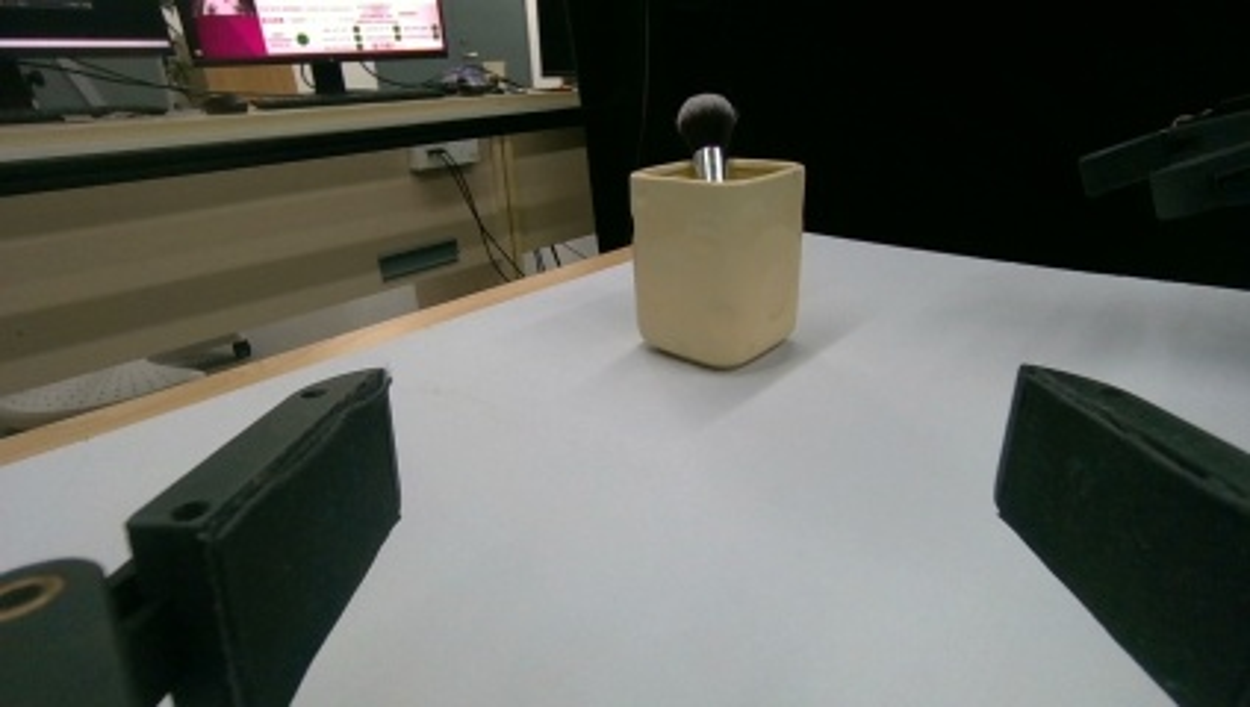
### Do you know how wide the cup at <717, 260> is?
Just about 9.5 cm.

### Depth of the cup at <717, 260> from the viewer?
Estimated at 34.5 cm.

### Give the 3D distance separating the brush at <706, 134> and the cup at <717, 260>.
About 10.1 cm, straight-line.

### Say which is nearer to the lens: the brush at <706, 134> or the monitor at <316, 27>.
The brush is nearer.

